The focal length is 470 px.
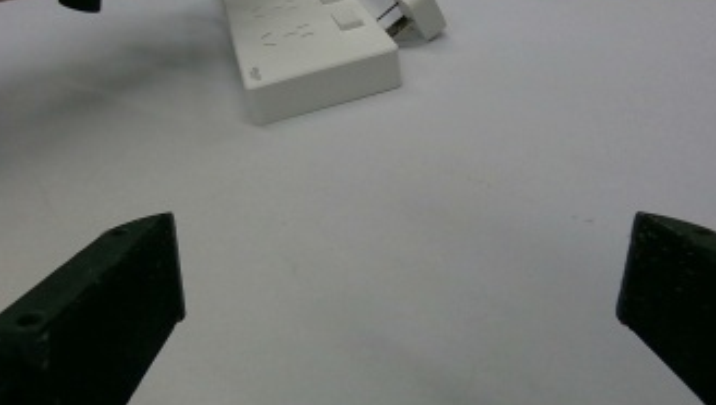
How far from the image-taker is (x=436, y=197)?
20.7cm

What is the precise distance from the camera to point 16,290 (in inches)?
7.78

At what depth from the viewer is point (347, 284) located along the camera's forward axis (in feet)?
0.590

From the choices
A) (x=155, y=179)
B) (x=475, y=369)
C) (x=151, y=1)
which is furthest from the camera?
(x=151, y=1)

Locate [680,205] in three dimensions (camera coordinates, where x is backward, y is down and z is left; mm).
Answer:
(-187, 1, -128)

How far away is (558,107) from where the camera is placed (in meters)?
0.240

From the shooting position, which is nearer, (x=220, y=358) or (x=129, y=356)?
(x=129, y=356)

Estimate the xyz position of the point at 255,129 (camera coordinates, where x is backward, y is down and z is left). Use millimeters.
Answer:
(-260, -40, 56)

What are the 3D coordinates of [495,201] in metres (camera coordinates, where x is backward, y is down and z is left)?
(-0.200, -0.001, -0.058)

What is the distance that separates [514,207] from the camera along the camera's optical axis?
0.196 meters

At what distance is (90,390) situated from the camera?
0.067 meters

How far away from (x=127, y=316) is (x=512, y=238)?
0.482ft

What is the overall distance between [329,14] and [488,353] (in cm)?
22.7

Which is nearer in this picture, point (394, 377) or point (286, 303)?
point (394, 377)

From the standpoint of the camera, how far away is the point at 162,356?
0.167 metres

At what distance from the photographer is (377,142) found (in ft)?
0.783

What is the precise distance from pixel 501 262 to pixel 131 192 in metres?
0.178

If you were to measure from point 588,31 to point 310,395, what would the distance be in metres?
0.267

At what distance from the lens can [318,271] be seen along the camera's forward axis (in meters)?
0.186

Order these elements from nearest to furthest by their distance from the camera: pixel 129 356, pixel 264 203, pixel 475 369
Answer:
pixel 129 356 → pixel 475 369 → pixel 264 203

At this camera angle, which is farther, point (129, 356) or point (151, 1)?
point (151, 1)

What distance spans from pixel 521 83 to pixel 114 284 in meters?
0.239

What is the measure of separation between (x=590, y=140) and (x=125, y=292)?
210 mm
